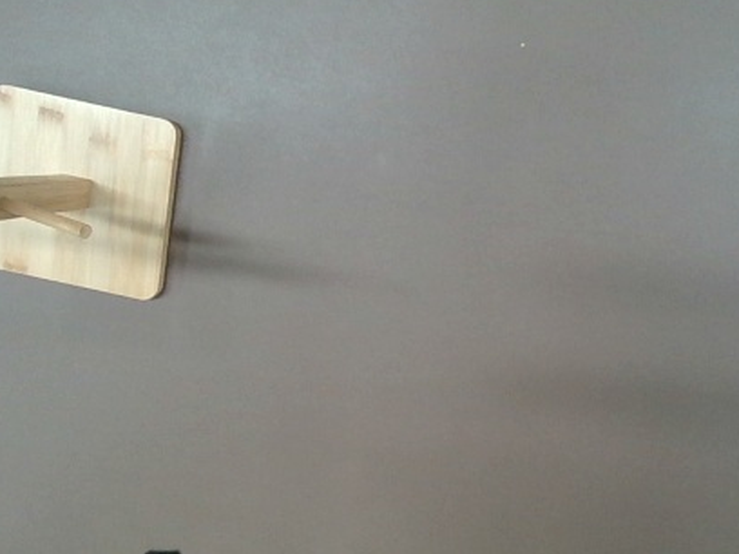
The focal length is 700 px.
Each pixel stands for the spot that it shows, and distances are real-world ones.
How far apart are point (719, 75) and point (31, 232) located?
0.609 meters

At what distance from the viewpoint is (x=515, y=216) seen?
610 millimetres

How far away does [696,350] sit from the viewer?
608 mm

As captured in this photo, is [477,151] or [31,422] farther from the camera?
[31,422]

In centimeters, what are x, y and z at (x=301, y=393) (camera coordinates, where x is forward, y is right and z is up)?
(65.8, -6.2, -11.0)

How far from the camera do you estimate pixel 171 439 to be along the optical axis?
0.680m

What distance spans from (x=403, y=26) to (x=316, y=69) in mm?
81

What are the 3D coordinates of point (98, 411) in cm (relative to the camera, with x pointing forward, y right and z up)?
(68.4, -25.6, -12.9)

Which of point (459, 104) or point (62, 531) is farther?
point (62, 531)

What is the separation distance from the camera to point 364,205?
625 millimetres

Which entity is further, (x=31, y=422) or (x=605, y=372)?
(x=31, y=422)

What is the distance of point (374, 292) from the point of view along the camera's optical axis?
2.084 ft

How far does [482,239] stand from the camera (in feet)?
2.023

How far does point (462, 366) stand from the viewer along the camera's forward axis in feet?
2.086

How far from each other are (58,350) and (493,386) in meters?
0.407

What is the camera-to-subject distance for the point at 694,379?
61.2cm

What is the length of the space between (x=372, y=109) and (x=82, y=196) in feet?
0.842

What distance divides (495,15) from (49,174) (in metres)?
0.404

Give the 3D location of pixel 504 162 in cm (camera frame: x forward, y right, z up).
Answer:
(60.5, 11.7, 9.8)

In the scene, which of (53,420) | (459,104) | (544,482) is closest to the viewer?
(459,104)

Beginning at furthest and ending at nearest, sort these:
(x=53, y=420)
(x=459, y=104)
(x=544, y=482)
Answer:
(x=53, y=420), (x=544, y=482), (x=459, y=104)

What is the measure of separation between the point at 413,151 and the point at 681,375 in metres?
0.315

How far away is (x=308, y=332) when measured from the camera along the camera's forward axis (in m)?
0.648
